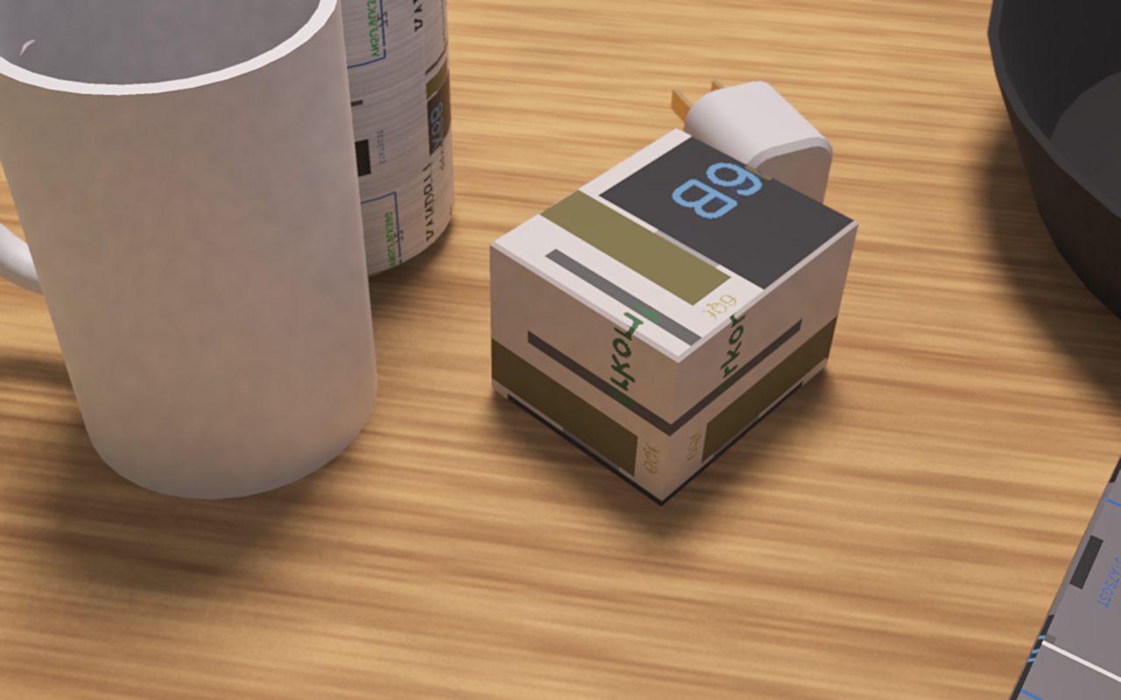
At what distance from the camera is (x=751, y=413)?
30.7 cm

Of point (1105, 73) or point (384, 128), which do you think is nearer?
point (384, 128)

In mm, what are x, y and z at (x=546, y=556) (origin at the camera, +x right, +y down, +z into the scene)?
(-3, 45, 283)

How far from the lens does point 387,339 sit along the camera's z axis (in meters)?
0.332

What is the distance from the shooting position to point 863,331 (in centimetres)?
33.9

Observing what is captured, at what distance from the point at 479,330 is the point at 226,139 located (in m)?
0.114

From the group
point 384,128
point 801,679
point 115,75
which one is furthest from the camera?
point 384,128

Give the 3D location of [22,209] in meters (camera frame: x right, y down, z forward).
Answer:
(-0.103, -0.027, 0.253)

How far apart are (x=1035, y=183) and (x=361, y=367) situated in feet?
0.613

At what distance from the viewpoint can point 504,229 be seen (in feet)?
1.202

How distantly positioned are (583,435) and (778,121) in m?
0.102

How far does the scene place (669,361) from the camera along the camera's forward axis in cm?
26.5

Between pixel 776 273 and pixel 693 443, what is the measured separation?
1.62 inches

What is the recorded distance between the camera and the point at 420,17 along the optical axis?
1.004 feet

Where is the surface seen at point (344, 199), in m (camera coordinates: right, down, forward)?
(-0.044, -0.031, 0.268)

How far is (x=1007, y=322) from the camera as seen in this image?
343mm

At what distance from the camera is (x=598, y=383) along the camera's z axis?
0.286 m

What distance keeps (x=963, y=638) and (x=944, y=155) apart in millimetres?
177

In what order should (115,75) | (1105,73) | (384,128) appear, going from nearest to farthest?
(115,75), (384,128), (1105,73)

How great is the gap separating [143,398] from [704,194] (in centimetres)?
13.1

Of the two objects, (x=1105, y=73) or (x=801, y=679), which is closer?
(x=801, y=679)

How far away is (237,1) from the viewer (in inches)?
11.07

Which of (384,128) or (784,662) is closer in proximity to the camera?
(784,662)
